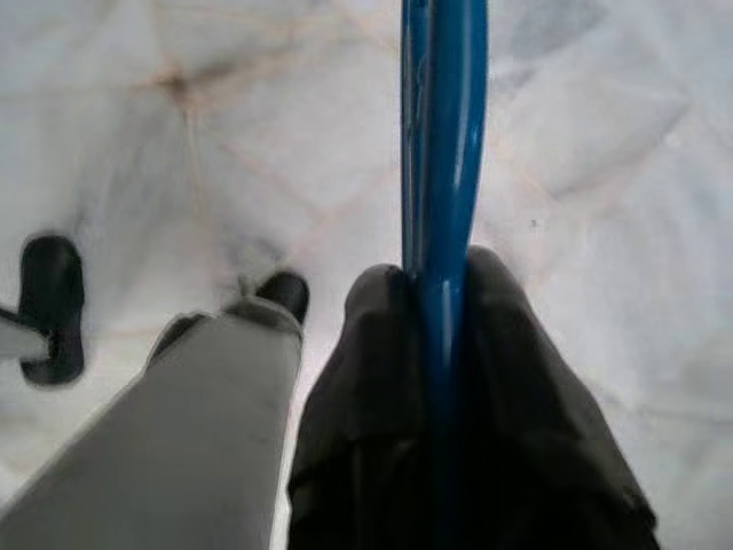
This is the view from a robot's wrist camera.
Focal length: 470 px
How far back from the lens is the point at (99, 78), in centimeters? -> 58.7
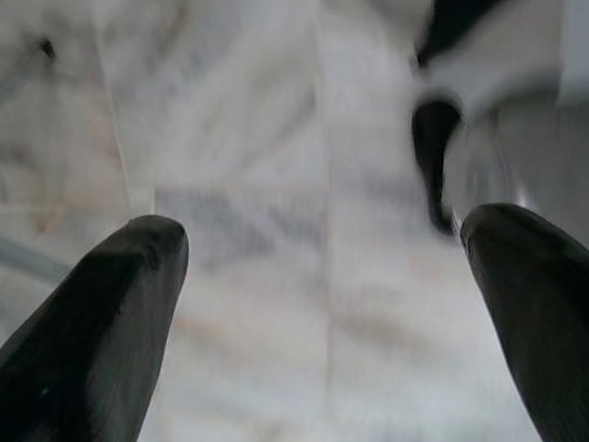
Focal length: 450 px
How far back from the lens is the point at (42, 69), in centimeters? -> 69.8
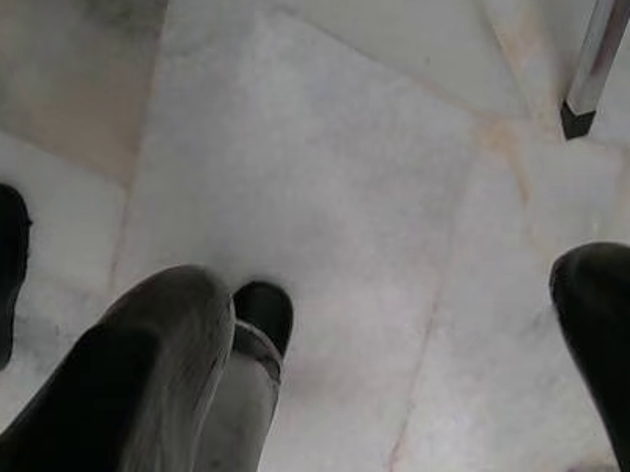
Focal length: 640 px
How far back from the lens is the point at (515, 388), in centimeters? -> 64.1
